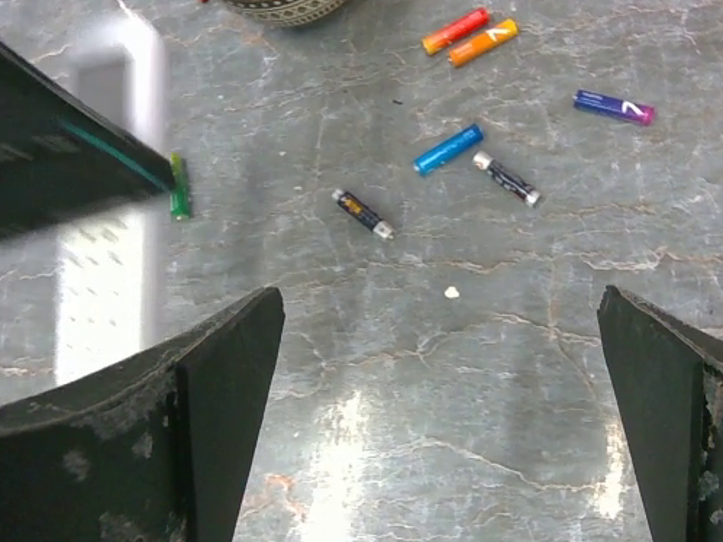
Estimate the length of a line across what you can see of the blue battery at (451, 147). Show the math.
Actual span ~ 4.2 cm
Opposite edges: (416, 169), (481, 130)
Span in pixels = sqrt((481 - 416)**2 + (169 - 130)**2) = 76 px
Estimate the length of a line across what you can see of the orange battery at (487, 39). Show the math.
Actual span ~ 4.5 cm
Opposite edges: (449, 60), (517, 24)
Span in pixels = sqrt((517 - 449)**2 + (60 - 24)**2) = 77 px
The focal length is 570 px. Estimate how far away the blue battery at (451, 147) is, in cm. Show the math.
Depth = focal length * actual span / span in pixels = 570 * 4.2 / 76 = 31.5 cm
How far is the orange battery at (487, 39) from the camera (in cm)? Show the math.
Depth = focal length * actual span / span in pixels = 570 * 4.5 / 77 = 33.3 cm
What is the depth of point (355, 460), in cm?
28.7
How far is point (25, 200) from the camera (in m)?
0.16
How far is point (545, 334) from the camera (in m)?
0.29
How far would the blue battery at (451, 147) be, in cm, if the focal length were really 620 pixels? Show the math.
Depth = focal length * actual span / span in pixels = 620 * 4.2 / 76 = 34.3 cm
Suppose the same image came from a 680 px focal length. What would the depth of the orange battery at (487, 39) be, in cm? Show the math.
Depth = focal length * actual span / span in pixels = 680 * 4.5 / 77 = 39.7 cm
